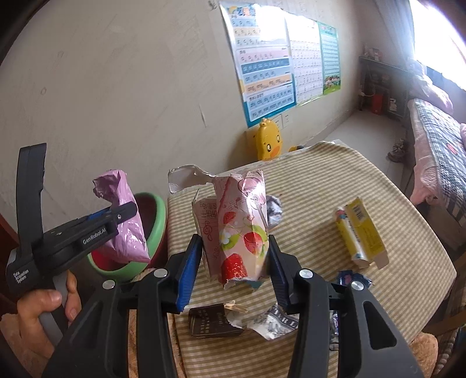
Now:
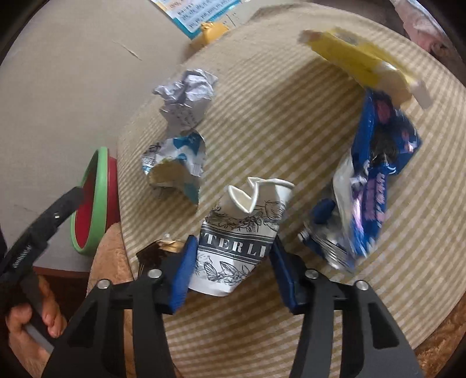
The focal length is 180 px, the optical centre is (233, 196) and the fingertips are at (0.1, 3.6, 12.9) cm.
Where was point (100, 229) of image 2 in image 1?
[139, 267]
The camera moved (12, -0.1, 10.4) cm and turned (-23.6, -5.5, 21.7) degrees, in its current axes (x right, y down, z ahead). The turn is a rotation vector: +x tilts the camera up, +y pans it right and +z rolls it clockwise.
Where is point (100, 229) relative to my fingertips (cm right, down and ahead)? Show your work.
Match in image 1: (139, 267)
Lens distortion: too large to triangulate
Depth by eye ≈ 24.2 cm
Right of the camera ≈ -23.0 cm
Down from the camera ≈ 5.7 cm
Offset = (right, down, depth) − fingertips = (-23.0, 5.7, 24.2) − (0.1, 3.6, 12.9) = (-23.1, 2.1, 11.3) cm
Would closing now pinch that exact spot? no
